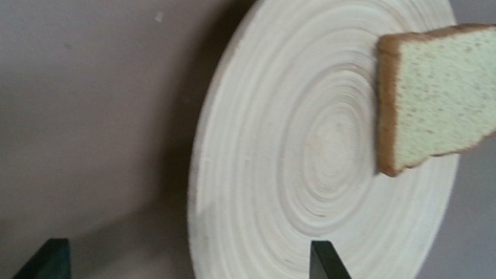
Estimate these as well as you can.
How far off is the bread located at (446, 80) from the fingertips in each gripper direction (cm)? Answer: Approximately 19.3 cm right, 6.0 cm up and 16.5 cm forward.
